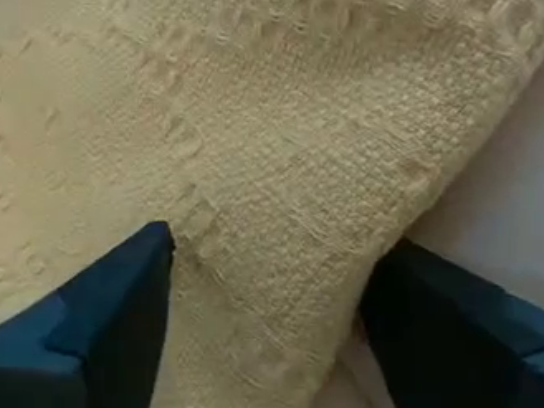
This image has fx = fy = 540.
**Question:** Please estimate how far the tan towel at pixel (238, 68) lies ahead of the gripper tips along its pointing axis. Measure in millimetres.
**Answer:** 16 mm

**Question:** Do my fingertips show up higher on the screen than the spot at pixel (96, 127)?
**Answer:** no

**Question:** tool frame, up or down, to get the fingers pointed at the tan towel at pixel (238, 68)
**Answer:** up

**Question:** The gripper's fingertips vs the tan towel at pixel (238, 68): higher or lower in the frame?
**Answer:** lower

